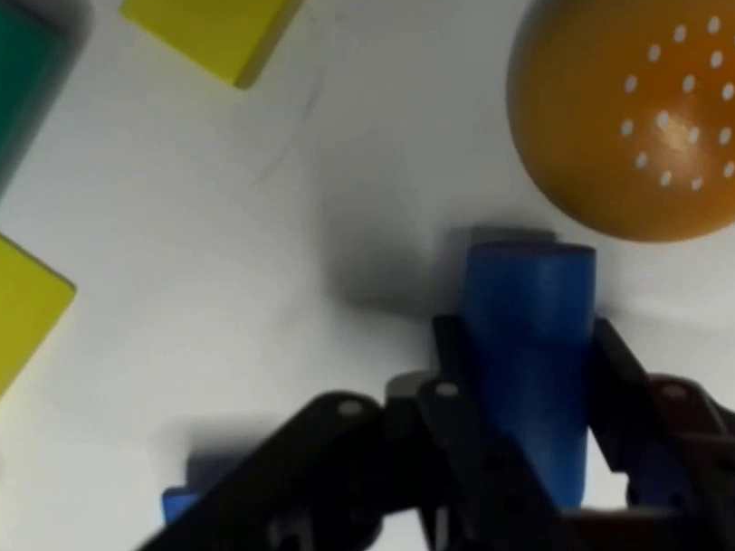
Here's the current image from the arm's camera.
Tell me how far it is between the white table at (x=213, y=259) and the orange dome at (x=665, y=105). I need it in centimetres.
Around 12.0cm
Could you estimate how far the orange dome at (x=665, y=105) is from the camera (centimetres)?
Around 14.4cm
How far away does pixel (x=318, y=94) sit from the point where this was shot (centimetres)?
Around 17.4cm
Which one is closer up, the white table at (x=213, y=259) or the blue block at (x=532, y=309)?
The blue block
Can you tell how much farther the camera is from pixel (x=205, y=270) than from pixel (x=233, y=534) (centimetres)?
Around 9.6cm
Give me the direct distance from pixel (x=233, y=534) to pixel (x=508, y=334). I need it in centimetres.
Around 7.8cm
